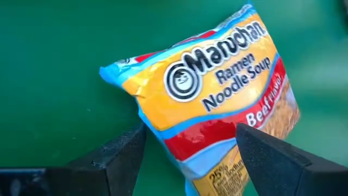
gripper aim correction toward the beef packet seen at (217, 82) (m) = right: 0.02; up: 0.03
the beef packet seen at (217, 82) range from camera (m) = 0.11
